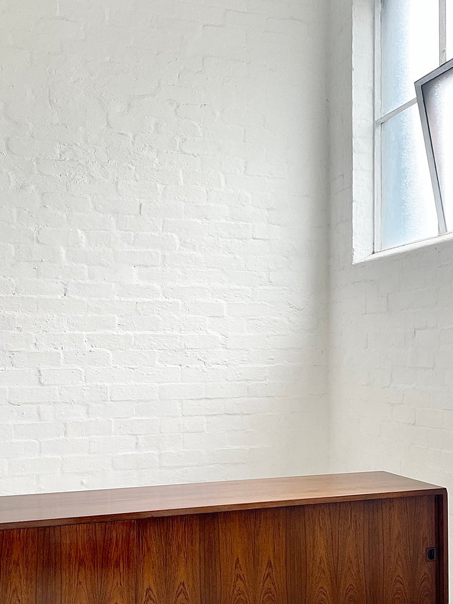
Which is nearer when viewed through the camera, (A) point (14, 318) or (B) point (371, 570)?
(B) point (371, 570)

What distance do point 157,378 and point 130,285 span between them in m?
0.45

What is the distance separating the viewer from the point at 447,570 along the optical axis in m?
2.26

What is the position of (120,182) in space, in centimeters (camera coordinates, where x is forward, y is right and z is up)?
(334, -49, 55)

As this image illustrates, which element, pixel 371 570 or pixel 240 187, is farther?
pixel 240 187

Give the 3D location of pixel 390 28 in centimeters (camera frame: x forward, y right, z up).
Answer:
(351, 78, 130)

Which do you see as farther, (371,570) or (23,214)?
(23,214)

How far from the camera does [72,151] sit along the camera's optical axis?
10.8ft

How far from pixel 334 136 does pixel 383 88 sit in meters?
0.32

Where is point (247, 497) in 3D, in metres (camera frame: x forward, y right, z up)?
(2.13, 0.06, -0.59)

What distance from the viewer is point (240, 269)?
3.51 m

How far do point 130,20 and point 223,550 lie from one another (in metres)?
2.48

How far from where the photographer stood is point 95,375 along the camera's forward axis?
10.6 ft

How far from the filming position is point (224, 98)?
3524mm

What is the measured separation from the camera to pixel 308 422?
3573 millimetres

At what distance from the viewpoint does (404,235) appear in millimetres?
3316

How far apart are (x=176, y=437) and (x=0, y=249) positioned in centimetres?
117

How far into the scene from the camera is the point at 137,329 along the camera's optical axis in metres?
3.32

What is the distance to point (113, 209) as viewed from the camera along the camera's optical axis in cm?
332

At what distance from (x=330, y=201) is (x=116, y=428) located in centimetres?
158

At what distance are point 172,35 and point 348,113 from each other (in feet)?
3.03
